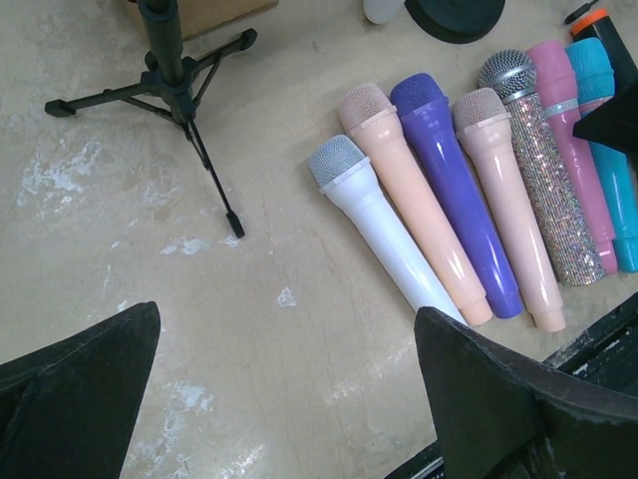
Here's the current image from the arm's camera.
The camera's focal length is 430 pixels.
The depth at pixel x=434, y=305 is 36.4 centimetres.
From the viewpoint of this photo, pixel x=154, y=242 is 35.2 centimetres away.
The distance from the camera to pixel x=618, y=398 is 7.4 centimetres.
The range from the camera to pixel x=180, y=266 is 35.5 centimetres.
The estimated distance from pixel x=618, y=398 to pixel x=180, y=266 is 32.6 centimetres.
Measured from the camera, pixel x=533, y=272 is 39.1 centimetres away.
The camera is separated from pixel x=233, y=300 by 36.2 centimetres.
